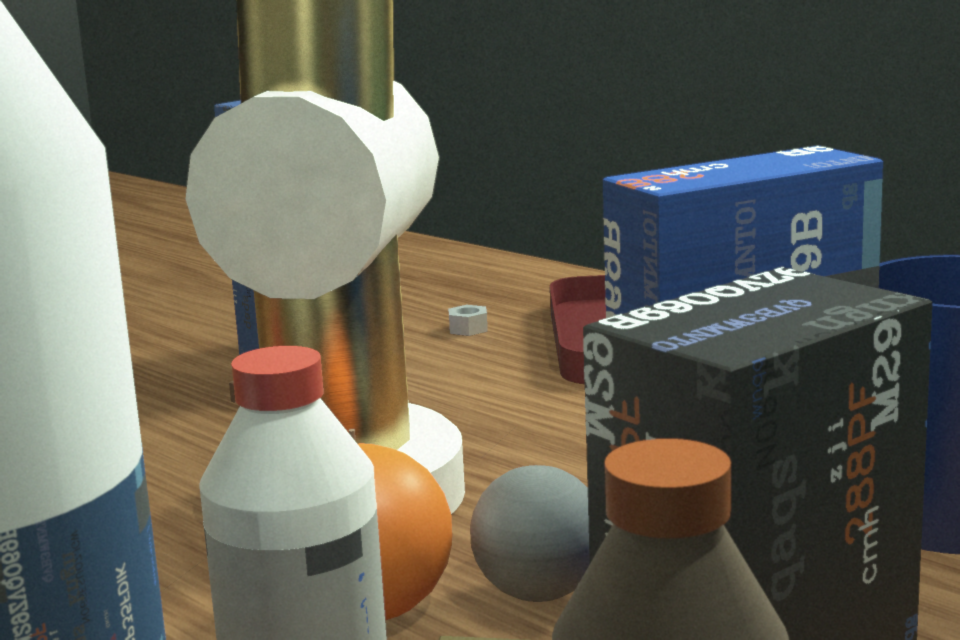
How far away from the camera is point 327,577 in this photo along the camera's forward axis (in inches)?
18.93

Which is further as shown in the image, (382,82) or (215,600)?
(382,82)

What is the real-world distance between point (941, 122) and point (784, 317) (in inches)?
117.77

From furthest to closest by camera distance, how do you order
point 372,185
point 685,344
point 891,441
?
point 372,185, point 891,441, point 685,344

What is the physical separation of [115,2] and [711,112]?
1325 millimetres

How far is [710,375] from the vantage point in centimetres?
40.3

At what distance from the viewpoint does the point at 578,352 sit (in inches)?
33.80

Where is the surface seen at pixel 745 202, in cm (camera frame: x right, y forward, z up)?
(9.3, 50.3, 4.1)

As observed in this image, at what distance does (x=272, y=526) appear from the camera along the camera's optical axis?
47.1 centimetres

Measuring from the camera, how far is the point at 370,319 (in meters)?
0.655

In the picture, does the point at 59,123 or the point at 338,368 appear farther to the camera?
the point at 338,368

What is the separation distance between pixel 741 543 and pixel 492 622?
0.648 ft

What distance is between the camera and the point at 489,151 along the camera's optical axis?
320.9 cm

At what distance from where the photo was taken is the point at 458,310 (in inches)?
38.66

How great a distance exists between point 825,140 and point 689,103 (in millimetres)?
325

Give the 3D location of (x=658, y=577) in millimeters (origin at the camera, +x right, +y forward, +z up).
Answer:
(42, 337, -61)

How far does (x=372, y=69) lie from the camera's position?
62.8cm

